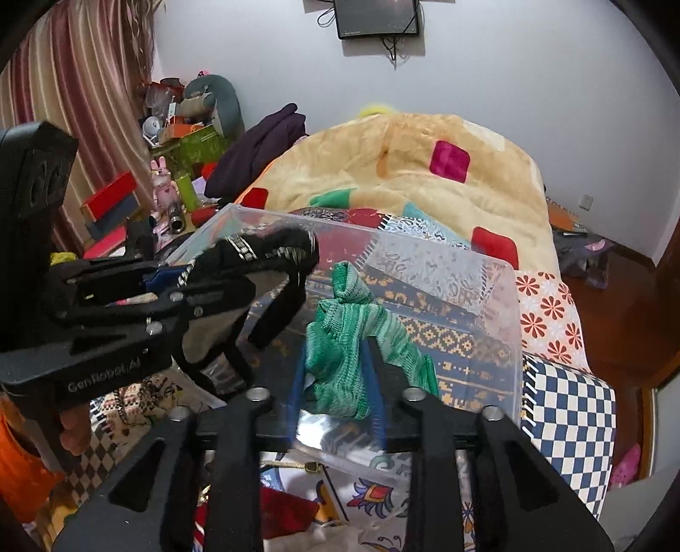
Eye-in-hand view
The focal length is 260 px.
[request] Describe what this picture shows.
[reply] Black grippers reach toward a clear plastic bin holding a green textured cloth and a black strappy item, with a bed or similar surface covered in patterned fabrics around it.
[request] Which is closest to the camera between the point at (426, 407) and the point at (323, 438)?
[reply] The point at (426, 407)
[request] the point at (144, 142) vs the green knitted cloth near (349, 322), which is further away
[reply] The point at (144, 142)
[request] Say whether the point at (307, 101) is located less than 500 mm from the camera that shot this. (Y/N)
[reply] N
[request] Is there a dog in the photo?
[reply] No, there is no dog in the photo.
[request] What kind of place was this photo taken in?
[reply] It was taken indoors, in a cluttered room with pale walls and a striped curtain.
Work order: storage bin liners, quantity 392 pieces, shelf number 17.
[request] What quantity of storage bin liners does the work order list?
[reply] The work order lists 392 pieces.
